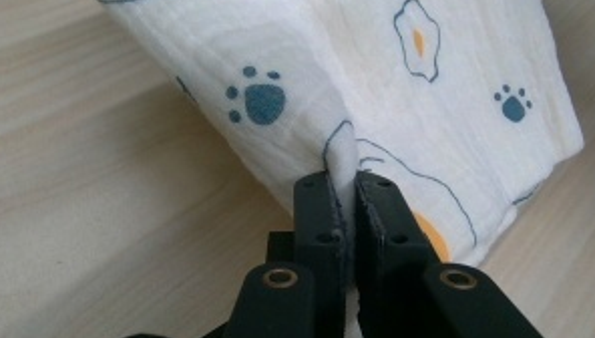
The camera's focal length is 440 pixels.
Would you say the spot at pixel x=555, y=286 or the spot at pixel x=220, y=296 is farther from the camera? The spot at pixel x=555, y=286
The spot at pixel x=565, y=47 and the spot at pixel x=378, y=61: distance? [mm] 187 millimetres
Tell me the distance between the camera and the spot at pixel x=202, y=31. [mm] 107 millimetres
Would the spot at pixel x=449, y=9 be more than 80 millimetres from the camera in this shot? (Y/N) Y
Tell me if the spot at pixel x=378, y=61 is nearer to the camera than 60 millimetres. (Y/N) N
